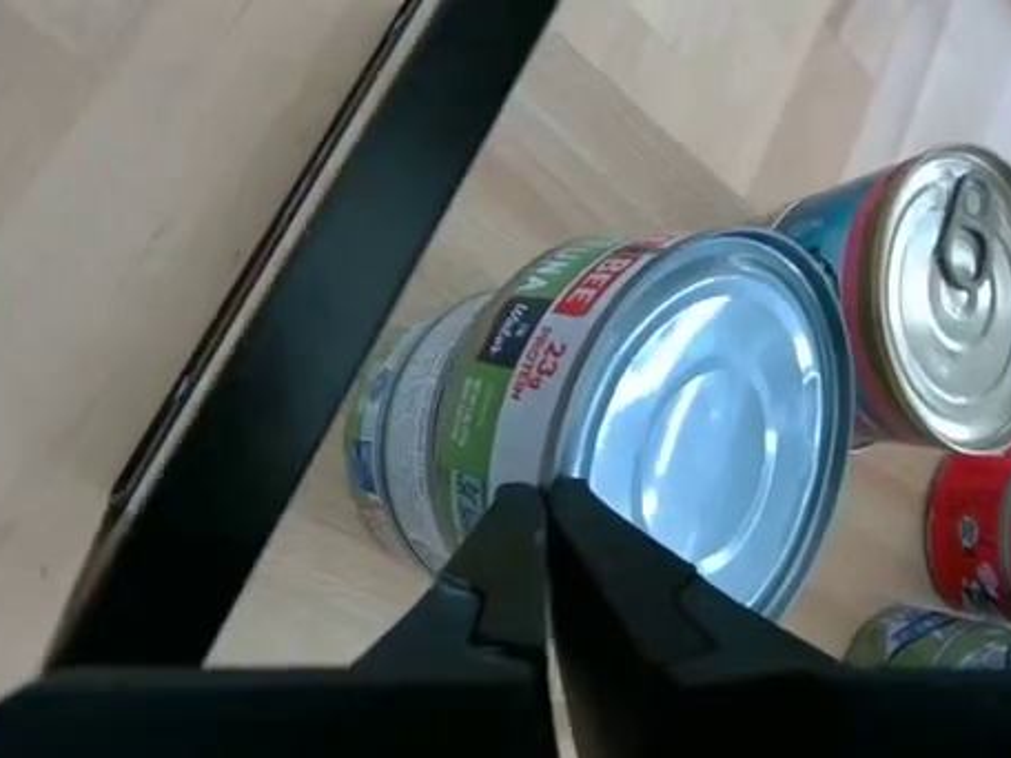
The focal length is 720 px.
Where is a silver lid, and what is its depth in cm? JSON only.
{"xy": [710, 413], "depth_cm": 13.5}
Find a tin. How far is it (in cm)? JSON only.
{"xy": [932, 240], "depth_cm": 19.8}
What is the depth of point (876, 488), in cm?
30.5
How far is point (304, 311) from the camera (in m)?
0.197
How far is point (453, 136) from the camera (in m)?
0.222
